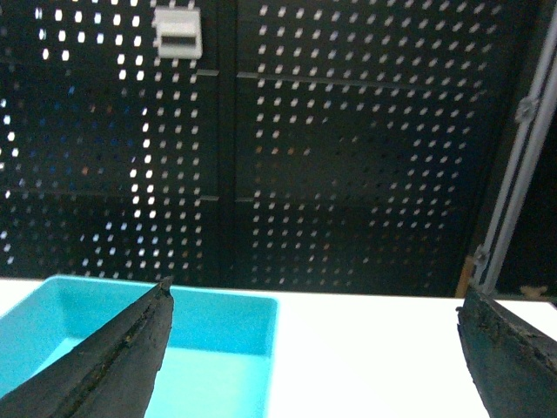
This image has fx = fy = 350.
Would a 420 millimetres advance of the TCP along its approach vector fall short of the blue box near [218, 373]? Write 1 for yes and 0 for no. 0
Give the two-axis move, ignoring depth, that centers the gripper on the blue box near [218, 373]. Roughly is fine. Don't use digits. Left by ninety-seven millimetres and down by three hundred twenty-three millimetres
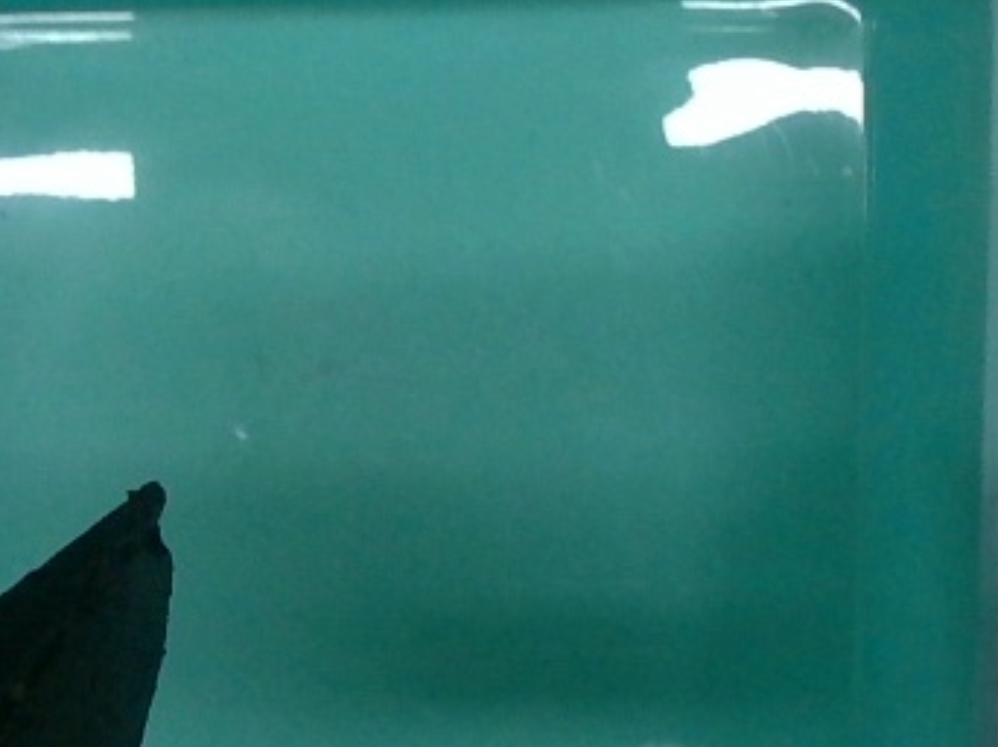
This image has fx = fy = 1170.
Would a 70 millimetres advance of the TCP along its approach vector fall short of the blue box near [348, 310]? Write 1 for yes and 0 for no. 1
